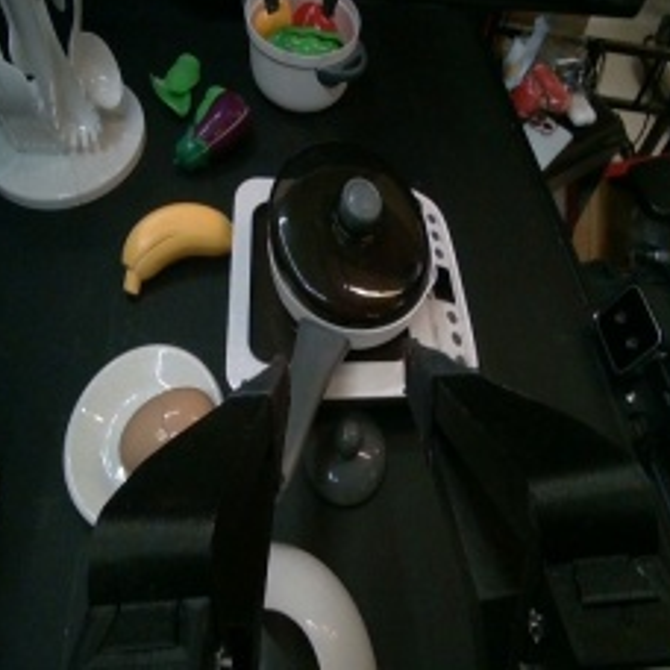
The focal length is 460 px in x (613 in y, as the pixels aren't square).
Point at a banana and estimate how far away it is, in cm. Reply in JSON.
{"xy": [166, 236], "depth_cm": 34.6}
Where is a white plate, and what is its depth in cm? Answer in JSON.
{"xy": [92, 471], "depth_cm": 27.5}
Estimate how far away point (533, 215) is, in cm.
44.4
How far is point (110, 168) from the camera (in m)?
0.391
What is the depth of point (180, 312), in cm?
34.6
